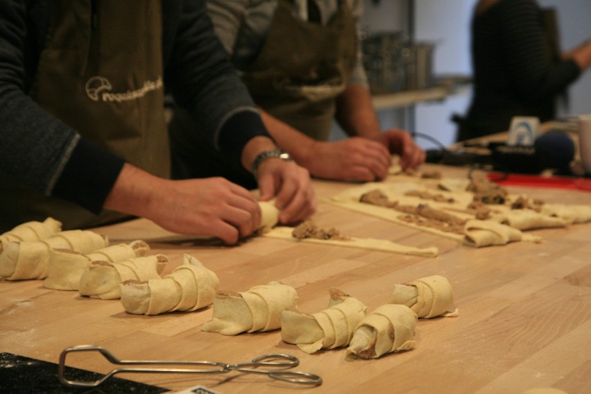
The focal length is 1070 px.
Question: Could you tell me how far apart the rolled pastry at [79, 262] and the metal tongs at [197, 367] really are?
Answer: Around 26 centimeters

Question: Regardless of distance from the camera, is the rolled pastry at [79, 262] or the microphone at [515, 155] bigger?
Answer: The microphone

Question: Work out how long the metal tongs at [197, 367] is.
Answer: Around 24 centimeters

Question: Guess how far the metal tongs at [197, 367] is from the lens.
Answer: Around 100 centimeters

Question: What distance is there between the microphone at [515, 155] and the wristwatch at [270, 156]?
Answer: Around 50 centimeters

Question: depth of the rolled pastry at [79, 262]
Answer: Around 120 centimeters

